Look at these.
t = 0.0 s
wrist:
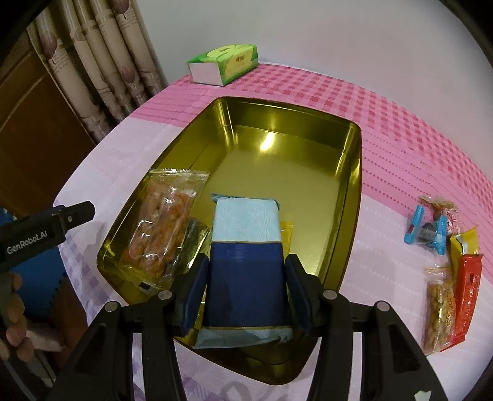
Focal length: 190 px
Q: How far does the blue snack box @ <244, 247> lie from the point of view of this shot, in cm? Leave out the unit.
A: 11.1
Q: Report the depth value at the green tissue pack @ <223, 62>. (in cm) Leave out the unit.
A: 28.1
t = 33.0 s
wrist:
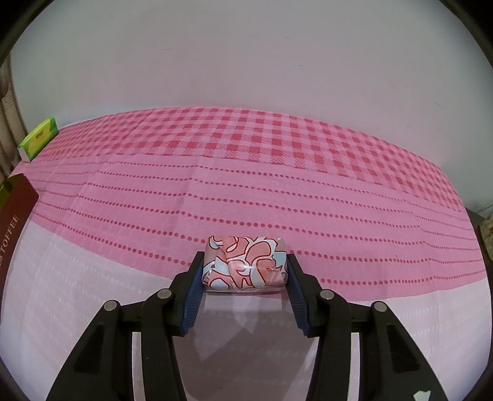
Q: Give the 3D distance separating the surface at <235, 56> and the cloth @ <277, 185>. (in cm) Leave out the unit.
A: 22.4
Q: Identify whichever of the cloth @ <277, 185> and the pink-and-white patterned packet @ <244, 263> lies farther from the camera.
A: cloth
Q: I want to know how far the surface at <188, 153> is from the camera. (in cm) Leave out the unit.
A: 20.4
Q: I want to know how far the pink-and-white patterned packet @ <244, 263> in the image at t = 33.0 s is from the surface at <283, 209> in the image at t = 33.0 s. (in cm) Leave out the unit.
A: 7.1
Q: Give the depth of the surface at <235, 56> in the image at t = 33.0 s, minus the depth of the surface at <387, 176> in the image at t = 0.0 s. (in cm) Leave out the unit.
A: 4.2
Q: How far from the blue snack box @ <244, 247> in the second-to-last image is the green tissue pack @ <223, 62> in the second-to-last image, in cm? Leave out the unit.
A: 34.8
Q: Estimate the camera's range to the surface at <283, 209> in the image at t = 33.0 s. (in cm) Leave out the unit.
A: 15.7
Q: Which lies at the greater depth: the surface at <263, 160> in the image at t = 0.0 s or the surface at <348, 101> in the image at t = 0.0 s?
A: surface at <348, 101> in the image at t = 0.0 s
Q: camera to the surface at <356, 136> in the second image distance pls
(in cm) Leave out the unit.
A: 25.5
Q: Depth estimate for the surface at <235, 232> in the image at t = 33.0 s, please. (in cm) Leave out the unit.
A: 14.1
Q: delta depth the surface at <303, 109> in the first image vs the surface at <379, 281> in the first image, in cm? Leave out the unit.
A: 4.9
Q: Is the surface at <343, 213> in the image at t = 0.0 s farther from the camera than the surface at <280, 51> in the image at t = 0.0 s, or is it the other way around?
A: surface at <280, 51> in the image at t = 0.0 s
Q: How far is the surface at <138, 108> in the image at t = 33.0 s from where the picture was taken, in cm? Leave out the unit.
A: 30.7
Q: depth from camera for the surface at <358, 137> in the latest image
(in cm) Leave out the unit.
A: 25.4
